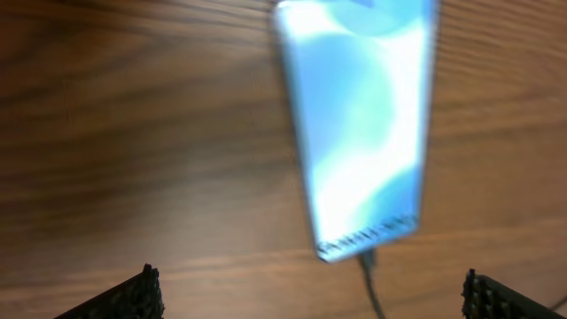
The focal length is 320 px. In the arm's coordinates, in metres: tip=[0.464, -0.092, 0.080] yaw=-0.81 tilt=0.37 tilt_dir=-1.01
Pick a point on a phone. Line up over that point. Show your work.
Phone: pixel (356, 43)
Spot straight below the gripper: (253, 162)
Offset right in the image ≈ 0.050 m
Offset up in the image ≈ 0.056 m
Image right, in the arm's axes = (cos(yaw), sin(yaw)) = (cos(-0.81), sin(-0.81)) = (0.689, -0.724)
Image up, in the arm's axes = (-sin(yaw), cos(yaw)) = (0.724, 0.689)
Move = offset right · image right + offset up · image up = 0.050 · (0.689, -0.724) + 0.056 · (0.724, 0.689) = (0.075, 0.002) m
Goal = tip + move = (0.464, -0.092) + (0.075, 0.002) = (0.539, -0.090) m
Distance to move = √(0.075² + 0.002²) = 0.075 m
Lined up before the move (within 0.02 m)? 0.075 ≥ 0.02, so no
